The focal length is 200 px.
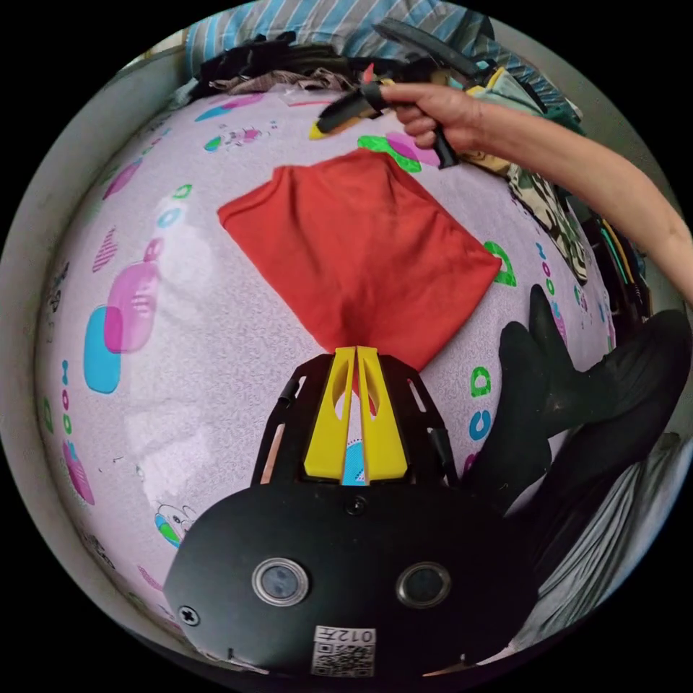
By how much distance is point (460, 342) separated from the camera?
23.0cm

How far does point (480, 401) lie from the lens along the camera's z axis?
0.226 metres

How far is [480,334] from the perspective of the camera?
238 millimetres

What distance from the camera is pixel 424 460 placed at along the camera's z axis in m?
0.063

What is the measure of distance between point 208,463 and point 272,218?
282 millimetres

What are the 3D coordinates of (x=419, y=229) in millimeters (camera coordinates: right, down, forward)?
(83, -146, 209)

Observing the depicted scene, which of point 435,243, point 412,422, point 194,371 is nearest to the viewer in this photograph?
point 412,422

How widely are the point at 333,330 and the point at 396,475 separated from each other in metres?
0.148

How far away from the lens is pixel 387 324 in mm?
204

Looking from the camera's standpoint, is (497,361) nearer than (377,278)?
No

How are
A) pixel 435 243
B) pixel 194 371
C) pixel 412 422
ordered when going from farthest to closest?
1. pixel 435 243
2. pixel 194 371
3. pixel 412 422

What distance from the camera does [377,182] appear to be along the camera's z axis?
0.662ft

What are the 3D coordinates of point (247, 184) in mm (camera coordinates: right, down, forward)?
(-146, -238, 208)

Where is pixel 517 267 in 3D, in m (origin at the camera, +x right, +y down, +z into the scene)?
(0.306, -0.154, 0.275)

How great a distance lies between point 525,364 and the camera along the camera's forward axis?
0.596 feet

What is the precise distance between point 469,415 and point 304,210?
1.038 feet

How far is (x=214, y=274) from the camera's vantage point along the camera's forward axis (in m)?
0.191

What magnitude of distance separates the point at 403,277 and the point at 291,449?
19.6 centimetres

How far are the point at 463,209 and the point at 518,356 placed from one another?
262 mm

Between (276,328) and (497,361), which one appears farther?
(497,361)

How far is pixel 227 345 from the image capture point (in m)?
0.188

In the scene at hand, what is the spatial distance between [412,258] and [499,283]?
173 millimetres

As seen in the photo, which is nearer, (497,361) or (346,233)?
(346,233)
